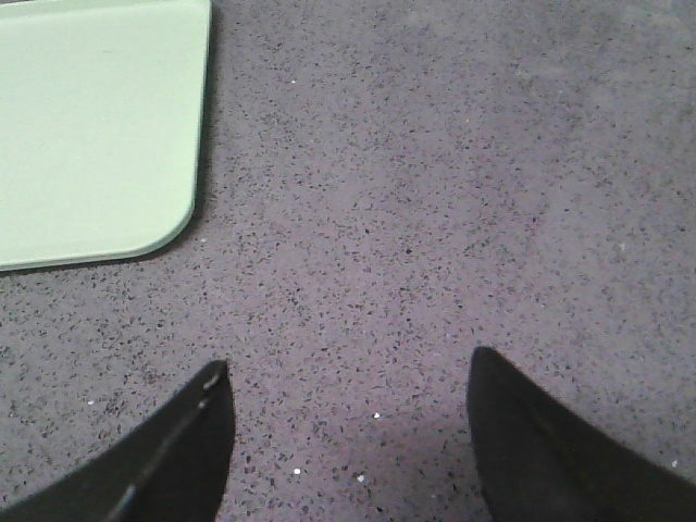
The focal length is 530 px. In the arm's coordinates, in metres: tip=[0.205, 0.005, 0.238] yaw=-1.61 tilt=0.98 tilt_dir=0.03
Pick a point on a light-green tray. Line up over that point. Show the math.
Light-green tray: at (102, 76)
Spot straight below the gripper: (393, 510)
Gap right in the image ~ -0.195 m
Gap up in the image ~ 0.295 m
Image right, in the arm's axes = (cos(yaw), sin(yaw)) = (cos(-1.61), sin(-1.61)) = (-0.039, -0.999)
Image up, in the arm's axes = (-sin(yaw), cos(yaw)) = (0.999, -0.039)
Move = gap right * image right + gap up * image up = -0.195 * (-0.039, -0.999) + 0.295 * (0.999, -0.039) = (0.302, 0.183) m
Target = tip + move = (0.205, 0.005) + (0.302, 0.183) = (0.507, 0.188) m
Distance to move = sqrt(0.302**2 + 0.183**2) = 0.353 m
Lined up before the move (within 0.02 m)? 0.353 >= 0.02, so no
